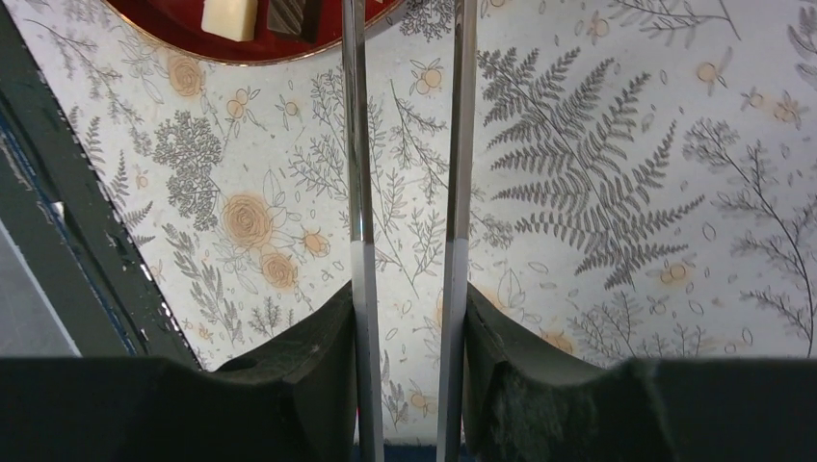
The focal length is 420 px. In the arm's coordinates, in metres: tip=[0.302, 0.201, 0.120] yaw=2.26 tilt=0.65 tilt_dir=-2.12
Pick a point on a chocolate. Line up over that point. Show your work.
Chocolate: pixel (299, 23)
Going straight down, the gripper lands at: (458, 217)
Error right in the picture: about -0.087 m
Error up in the picture: about 0.111 m
Picture right, in the arm's axes = (cos(yaw), sin(yaw)) = (cos(2.26), sin(2.26)) = (-0.636, 0.772)
Picture up, in the arm's axes = (-sin(yaw), cos(yaw)) = (-0.772, -0.636)
Move = error right * picture right + error up * picture up = -0.087 * (-0.636, 0.772) + 0.111 * (-0.772, -0.636) = (-0.030, -0.138) m
Target = tip + move = (0.302, 0.201) + (-0.030, -0.138) = (0.272, 0.063) m
Distance to move = sqrt((-0.030)^2 + (-0.138)^2) = 0.141 m
Lined up already (within 0.02 m)? 0.141 >= 0.02, so no
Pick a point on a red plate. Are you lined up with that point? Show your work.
Red plate: pixel (174, 33)
Going straight down, the gripper lands at: (458, 217)
Error right in the picture: about -0.174 m
Error up in the picture: about 0.111 m
Picture right, in the arm's axes = (cos(yaw), sin(yaw)) = (cos(2.26), sin(2.26)) = (-0.636, 0.772)
Picture up, in the arm's axes = (-sin(yaw), cos(yaw)) = (-0.772, -0.636)
Move = error right * picture right + error up * picture up = -0.174 * (-0.636, 0.772) + 0.111 * (-0.772, -0.636) = (0.025, -0.205) m
Target = tip + move = (0.302, 0.201) + (0.025, -0.205) = (0.327, -0.004) m
Distance to move = sqrt(0.025^2 + (-0.205)^2) = 0.207 m
Lined up (within 0.02 m)? 0.207 >= 0.02, so no
